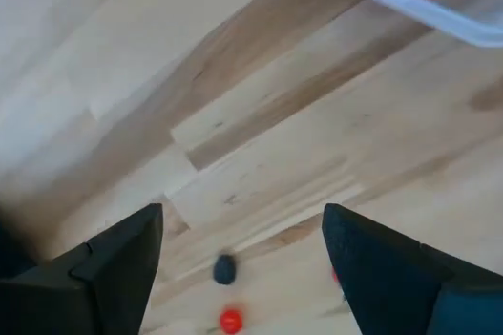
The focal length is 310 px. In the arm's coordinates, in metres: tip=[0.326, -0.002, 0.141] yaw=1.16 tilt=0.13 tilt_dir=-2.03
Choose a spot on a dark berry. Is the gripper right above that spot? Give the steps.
Dark berry: pixel (224, 269)
Spot straight below the gripper: (260, 121)
Offset right in the picture ≈ -0.031 m
Offset up in the picture ≈ -0.159 m
Picture right, in the arm's axes = (cos(yaw), sin(yaw)) = (cos(1.16), sin(1.16)) = (0.399, 0.917)
Picture up, in the arm's axes = (-sin(yaw), cos(yaw)) = (-0.917, 0.399)
Move = offset right × picture right + offset up × picture up = -0.031 × (0.399, 0.917) + (-0.159) × (-0.917, 0.399) = (0.133, -0.092) m
Target = tip + move = (0.326, -0.002) + (0.133, -0.092) = (0.459, -0.094) m
Distance to move = √(0.133² + (-0.092)²) = 0.162 m
Lined up (within 0.02 m)? 0.162 ≥ 0.02, so no
